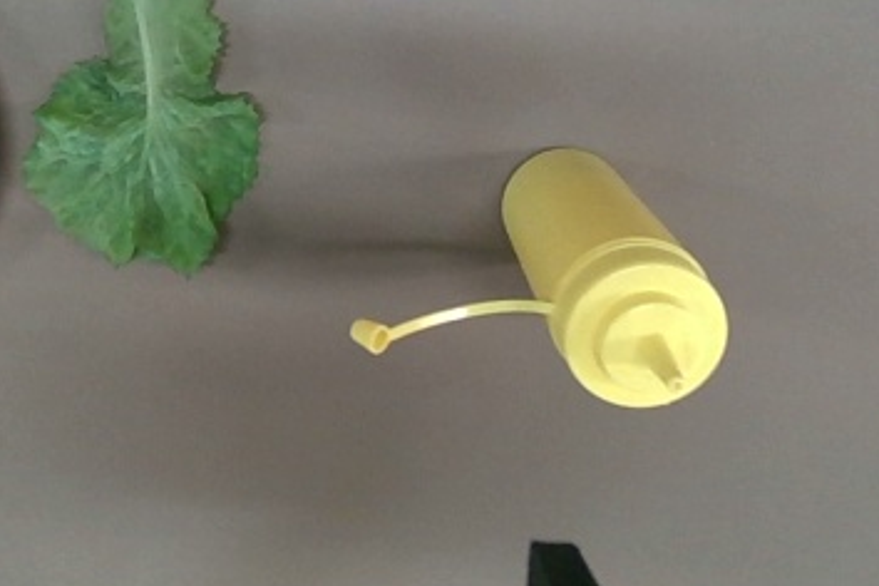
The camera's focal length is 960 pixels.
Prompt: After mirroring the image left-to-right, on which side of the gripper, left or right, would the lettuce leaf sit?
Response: right

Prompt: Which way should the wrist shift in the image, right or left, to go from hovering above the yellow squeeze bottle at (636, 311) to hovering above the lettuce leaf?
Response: left

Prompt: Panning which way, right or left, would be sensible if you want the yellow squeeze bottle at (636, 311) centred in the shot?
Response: right

